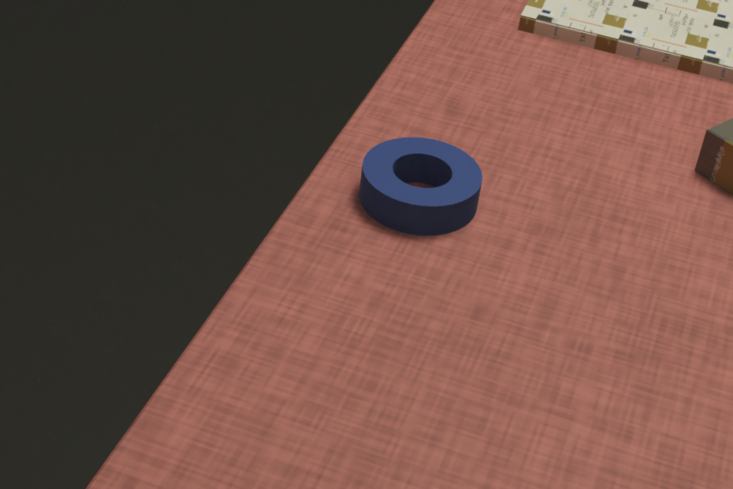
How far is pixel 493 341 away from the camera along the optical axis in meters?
0.64

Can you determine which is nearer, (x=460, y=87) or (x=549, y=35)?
(x=460, y=87)

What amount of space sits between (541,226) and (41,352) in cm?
103.8

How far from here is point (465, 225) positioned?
71.3cm

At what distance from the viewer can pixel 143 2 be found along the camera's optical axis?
2.34 metres

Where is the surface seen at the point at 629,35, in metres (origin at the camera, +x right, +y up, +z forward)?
(0.171, 0.136, 0.879)

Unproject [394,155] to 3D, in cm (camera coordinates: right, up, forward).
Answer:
(1.5, 4.8, 72.5)

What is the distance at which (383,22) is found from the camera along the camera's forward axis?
2.37 m

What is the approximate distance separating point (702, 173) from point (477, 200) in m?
0.15

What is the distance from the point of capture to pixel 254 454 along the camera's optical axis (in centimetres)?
57.0

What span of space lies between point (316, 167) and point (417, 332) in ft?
0.47

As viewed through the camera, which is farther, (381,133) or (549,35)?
(549,35)

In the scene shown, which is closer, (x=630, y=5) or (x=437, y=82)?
(x=437, y=82)

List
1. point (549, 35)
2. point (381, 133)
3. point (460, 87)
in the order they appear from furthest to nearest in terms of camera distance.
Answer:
1. point (549, 35)
2. point (460, 87)
3. point (381, 133)

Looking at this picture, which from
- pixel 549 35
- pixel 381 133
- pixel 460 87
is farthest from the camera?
pixel 549 35

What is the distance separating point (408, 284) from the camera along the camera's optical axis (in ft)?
2.20

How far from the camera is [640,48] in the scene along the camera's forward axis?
87.1 cm

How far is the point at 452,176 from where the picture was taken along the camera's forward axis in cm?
71.5

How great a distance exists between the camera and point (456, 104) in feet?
2.66

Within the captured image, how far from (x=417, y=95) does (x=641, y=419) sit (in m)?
0.28

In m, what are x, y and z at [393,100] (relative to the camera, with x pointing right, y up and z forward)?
(0.016, 0.086, 0.807)

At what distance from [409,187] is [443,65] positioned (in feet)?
0.55

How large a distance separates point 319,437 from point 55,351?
3.640ft
